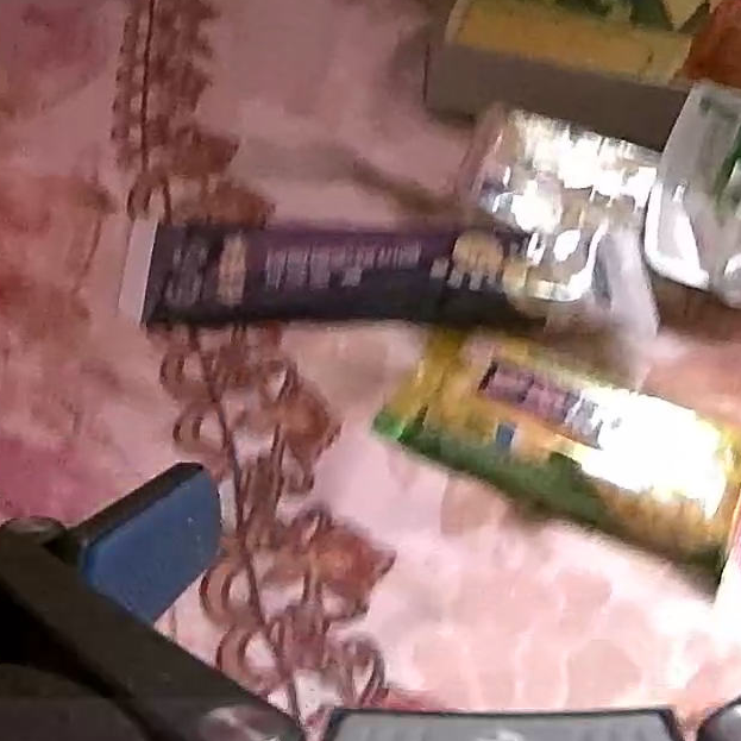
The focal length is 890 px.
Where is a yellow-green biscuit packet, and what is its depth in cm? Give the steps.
Pixel: (617, 460)
Endpoints: (412, 375), (739, 508)
Apparent size = √((739 - 412)² + (508 - 375)²) = 353 px
Actual size ≈ 10.6 cm
Distance from the camera = focal length · actual size / apparent size = 890 · 10.6 / 353 = 26.7 cm
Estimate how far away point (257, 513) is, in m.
0.214
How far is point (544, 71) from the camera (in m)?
0.394
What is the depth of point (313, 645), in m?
0.185
